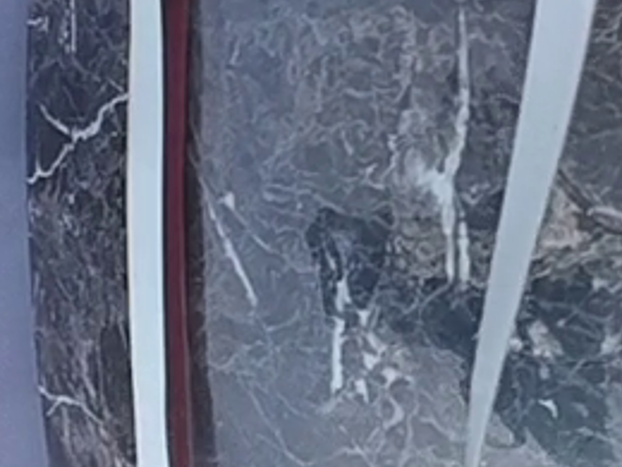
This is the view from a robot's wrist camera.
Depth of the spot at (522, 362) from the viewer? Estimated at 19.3 cm.
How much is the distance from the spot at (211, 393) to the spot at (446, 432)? Around 14.8 cm, point to point.
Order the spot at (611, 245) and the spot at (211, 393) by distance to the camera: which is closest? Pretty sure it's the spot at (611, 245).
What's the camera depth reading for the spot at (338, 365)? It's 26.0 cm away.
